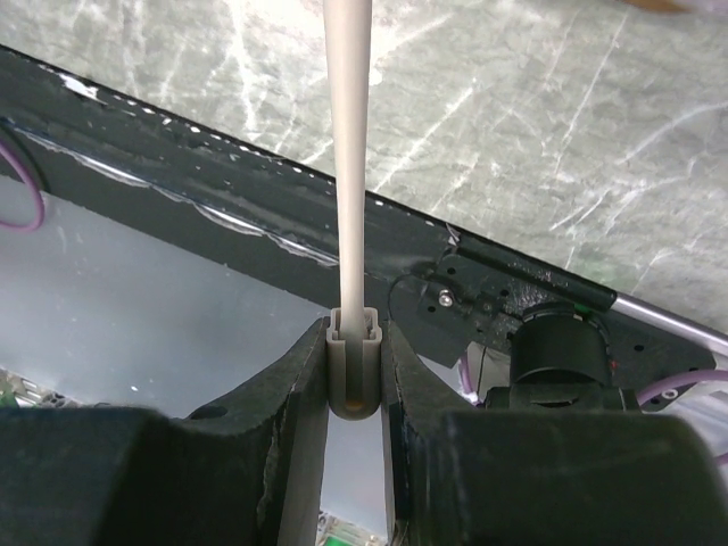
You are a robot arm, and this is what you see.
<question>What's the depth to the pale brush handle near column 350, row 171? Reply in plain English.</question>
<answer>The pale brush handle near column 350, row 171 lies at roughly 11.0 centimetres from the camera.</answer>
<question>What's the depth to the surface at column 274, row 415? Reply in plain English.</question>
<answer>The surface at column 274, row 415 lies at roughly 6.9 centimetres from the camera.</answer>
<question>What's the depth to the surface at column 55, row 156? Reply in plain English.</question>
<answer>The surface at column 55, row 156 lies at roughly 36.7 centimetres from the camera.</answer>
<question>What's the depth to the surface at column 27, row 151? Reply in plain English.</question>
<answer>The surface at column 27, row 151 lies at roughly 37.3 centimetres from the camera.</answer>
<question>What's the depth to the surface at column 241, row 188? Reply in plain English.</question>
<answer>The surface at column 241, row 188 lies at roughly 33.5 centimetres from the camera.</answer>
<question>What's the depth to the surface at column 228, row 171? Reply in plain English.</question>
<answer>The surface at column 228, row 171 lies at roughly 33.0 centimetres from the camera.</answer>
